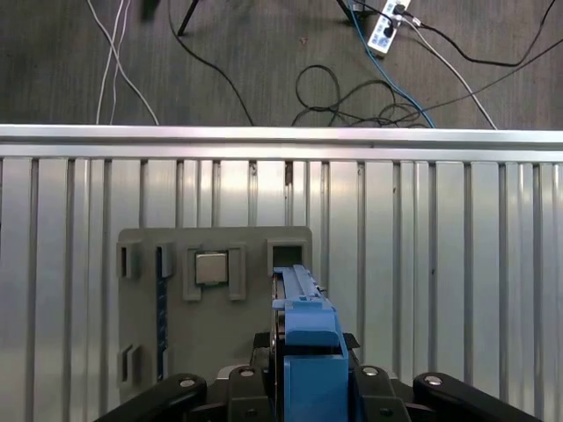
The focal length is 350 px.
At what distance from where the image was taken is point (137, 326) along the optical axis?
1.212 ft

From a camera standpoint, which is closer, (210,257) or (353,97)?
(210,257)

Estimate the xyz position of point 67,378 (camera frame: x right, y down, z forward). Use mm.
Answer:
(-232, 179, 377)

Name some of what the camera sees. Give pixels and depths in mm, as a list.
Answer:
- disk (308, 311): 131 mm

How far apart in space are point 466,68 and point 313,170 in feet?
3.914

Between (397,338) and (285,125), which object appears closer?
(397,338)

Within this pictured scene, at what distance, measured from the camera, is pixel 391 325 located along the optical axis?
1.255 feet

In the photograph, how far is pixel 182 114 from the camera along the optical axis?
4.047 feet

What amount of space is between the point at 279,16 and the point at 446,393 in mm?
1373

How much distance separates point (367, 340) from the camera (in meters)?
0.381

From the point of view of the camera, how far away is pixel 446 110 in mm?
1253

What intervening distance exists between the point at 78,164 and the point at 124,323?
0.180 metres

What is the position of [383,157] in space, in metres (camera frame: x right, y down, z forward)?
(0.116, -0.063, 0.387)

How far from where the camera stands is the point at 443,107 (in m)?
1.253

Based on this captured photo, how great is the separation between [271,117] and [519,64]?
93.4cm

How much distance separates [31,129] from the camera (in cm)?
37.9

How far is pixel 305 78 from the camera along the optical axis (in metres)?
1.242

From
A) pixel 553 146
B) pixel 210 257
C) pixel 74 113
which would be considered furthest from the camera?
pixel 74 113
